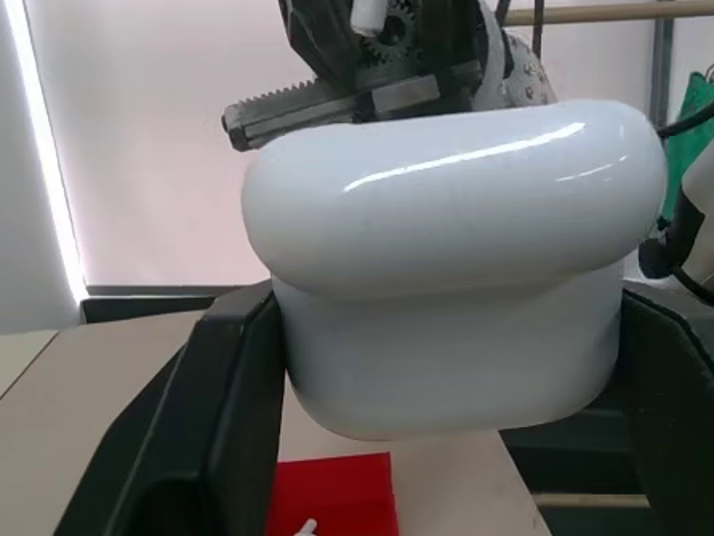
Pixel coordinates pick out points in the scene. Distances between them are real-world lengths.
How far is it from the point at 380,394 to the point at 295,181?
3.5cm

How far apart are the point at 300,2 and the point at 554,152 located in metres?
0.093

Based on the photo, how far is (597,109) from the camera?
7.7 cm

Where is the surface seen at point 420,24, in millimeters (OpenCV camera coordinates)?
(16, -61, 156)

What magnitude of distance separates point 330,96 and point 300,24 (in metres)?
0.021

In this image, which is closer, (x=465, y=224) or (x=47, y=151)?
(x=465, y=224)

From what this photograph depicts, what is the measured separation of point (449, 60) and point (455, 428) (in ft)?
0.339

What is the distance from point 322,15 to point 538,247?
0.315 feet

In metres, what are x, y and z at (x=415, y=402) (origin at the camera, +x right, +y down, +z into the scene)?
(0.009, 0.020, 0.093)

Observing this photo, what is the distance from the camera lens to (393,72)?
0.162 metres

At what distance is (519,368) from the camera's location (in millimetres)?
89

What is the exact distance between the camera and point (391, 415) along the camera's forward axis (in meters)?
0.094

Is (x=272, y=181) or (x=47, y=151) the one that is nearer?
(x=272, y=181)

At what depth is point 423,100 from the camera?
0.546 feet

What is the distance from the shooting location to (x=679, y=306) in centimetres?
8.1

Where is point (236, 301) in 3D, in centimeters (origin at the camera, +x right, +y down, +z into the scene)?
(-1.8, 0.5, 9.3)

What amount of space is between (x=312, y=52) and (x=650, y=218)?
0.341 ft

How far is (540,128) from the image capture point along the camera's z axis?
0.077 m

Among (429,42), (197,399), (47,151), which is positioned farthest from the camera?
(47,151)

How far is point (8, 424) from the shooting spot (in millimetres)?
502

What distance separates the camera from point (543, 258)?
77 millimetres

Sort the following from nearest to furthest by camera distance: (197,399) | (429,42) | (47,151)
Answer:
(197,399)
(429,42)
(47,151)

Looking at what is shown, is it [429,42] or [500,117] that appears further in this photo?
[429,42]
